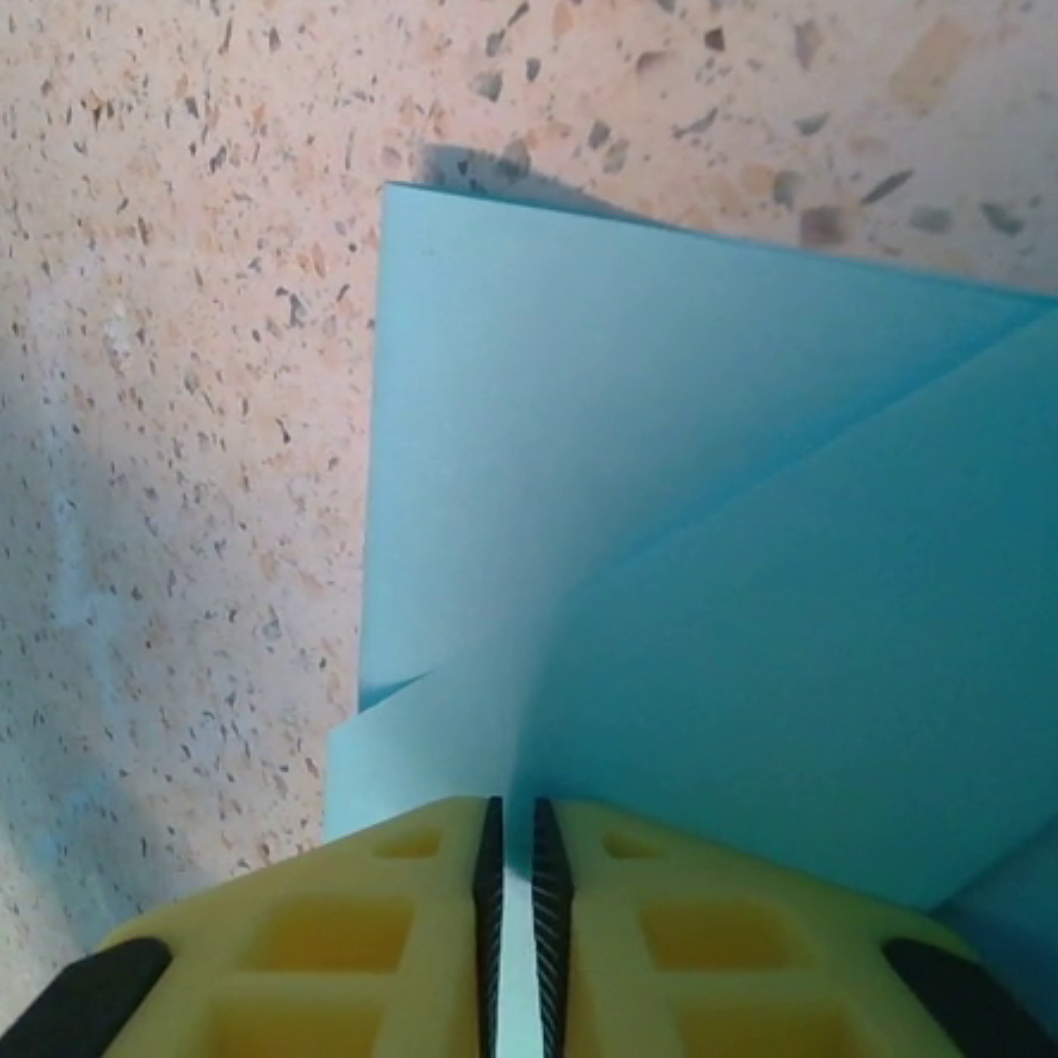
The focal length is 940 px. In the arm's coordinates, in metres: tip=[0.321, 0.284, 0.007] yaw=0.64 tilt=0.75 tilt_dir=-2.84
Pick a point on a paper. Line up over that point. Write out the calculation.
Paper: pixel (863, 675)
Spot straight below the gripper: (535, 833)
Gap right in the picture ≈ 0.032 m
Gap up in the picture ≈ 0.026 m
Picture right, in the arm's axes = (cos(yaw), sin(yaw)) = (cos(0.64), sin(0.64)) = (0.802, 0.597)
Picture up, in the arm's axes = (-sin(yaw), cos(yaw)) = (-0.597, 0.802)
Move = gap right · picture right + gap up · picture up = 0.032 · (0.802, 0.597) + 0.026 · (-0.597, 0.802) = (0.010, 0.040) m
Goal = tip + move = (0.321, 0.284) + (0.010, 0.040) = (0.331, 0.324) m
Distance to move = √(0.010² + 0.040²) = 0.041 m
Lined up before the move (within 0.02 m)? 0.041 ≥ 0.02, so no
